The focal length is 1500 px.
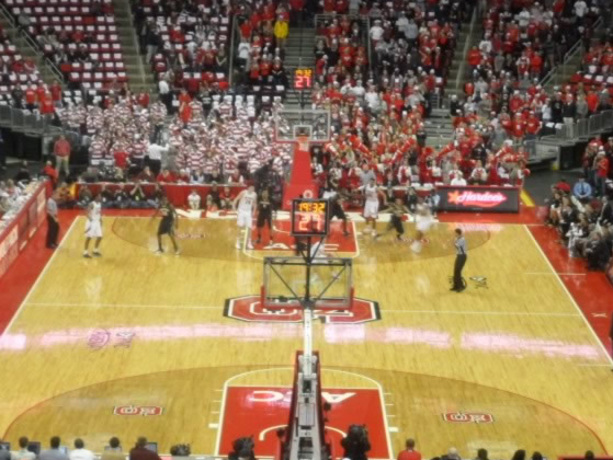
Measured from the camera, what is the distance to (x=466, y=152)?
40546mm

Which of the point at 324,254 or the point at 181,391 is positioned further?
the point at 324,254

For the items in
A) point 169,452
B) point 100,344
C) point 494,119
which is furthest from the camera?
point 494,119

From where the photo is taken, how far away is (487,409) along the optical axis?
24.3m

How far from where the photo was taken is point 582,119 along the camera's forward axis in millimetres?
43504

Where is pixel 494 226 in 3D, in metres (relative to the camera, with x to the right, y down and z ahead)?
(4.68, -0.09, 37.60)

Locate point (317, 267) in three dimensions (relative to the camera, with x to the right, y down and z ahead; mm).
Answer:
(189, 656, 25939)

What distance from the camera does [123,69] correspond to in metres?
46.4

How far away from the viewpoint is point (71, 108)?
42287mm

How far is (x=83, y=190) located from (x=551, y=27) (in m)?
17.3

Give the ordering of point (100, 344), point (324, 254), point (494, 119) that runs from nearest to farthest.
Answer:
point (100, 344)
point (324, 254)
point (494, 119)

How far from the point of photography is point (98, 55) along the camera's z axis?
46758 millimetres

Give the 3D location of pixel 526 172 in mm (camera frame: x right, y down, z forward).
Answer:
(6016, -1565, 41211)

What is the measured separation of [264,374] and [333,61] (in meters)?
22.6

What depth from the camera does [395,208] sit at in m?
36.3

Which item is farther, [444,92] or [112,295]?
[444,92]

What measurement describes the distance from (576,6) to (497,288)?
19.3 meters

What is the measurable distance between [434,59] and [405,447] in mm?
26397

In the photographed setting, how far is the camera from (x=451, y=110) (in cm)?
4483

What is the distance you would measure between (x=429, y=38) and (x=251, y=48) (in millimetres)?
5603

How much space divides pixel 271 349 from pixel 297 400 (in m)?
7.00

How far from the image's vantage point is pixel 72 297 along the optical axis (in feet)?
99.2

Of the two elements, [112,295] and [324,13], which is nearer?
[112,295]
